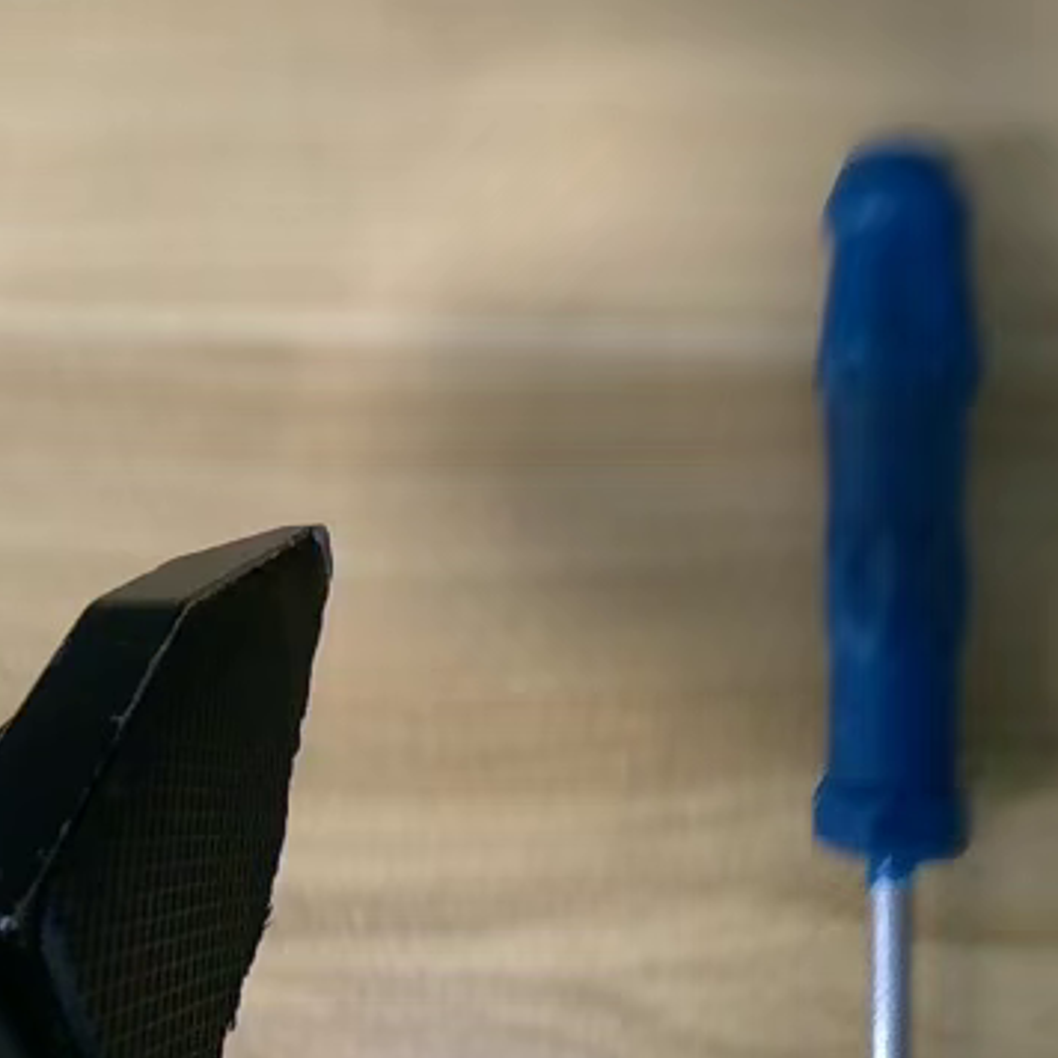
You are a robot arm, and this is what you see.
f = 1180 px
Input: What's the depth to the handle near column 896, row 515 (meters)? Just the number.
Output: 0.136
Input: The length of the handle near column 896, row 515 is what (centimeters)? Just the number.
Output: 8.7
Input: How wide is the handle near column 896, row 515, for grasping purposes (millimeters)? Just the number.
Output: 16
